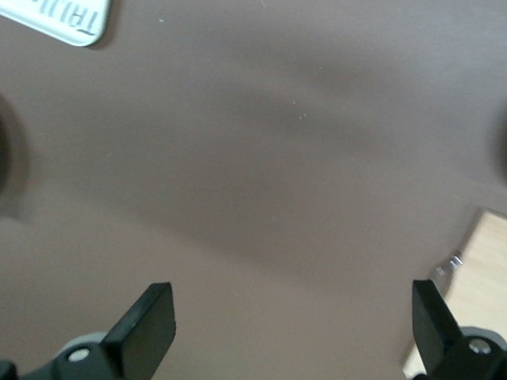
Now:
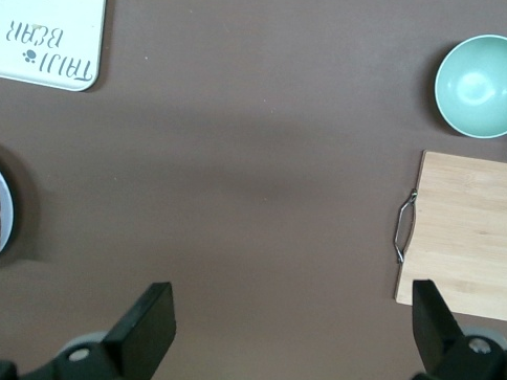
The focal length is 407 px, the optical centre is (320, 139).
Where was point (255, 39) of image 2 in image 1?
[296, 22]
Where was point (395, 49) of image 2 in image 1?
[479, 72]
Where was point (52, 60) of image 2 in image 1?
[56, 2]
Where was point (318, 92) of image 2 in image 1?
[364, 107]
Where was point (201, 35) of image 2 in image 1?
[231, 4]
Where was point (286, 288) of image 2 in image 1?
[279, 321]
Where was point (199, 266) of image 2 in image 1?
[187, 272]
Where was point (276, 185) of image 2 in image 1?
[289, 207]
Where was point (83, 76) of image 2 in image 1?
[87, 29]
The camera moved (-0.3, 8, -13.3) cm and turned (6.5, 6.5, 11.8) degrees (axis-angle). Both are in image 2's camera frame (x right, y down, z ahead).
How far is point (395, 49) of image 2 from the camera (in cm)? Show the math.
In image 1: (479, 72)
Lens distortion: small
Corrected for the turn = (479, 72) rotated by (-6.5, -6.5, -11.8) degrees = (415, 95)
Disparity in y = 95 − 49 = 46 px
Pixels from centre = 95 − 139 = -44 px
Depth = (focal length × move down − pixels from centre × move ahead) ÷ disparity = (407 × 8 − (-44) × (-13.3)) ÷ 46 = (3256 − 585.2) ÷ 46 = 2670.8 ÷ 46 = 58.1 cm
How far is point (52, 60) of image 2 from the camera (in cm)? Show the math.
In image 1: (56, 2)
Lens distortion: small
Corrected for the turn = (56, 2) rotated by (-6.5, -6.5, -11.8) degrees = (-27, 106)
Disparity in x = -27 − 52 = -79 px
Pixels from centre = -27 − 320 = -347 px
Depth = (focal length × move right − pixels from centre × move ahead) ÷ disparity = (407 × (-0.3) − (-347) × (-13.3)) ÷ (-79) = (-122.1 − 4615.1) ÷ (-79) = -4737.2 ÷ (-79) = 60.0 cm
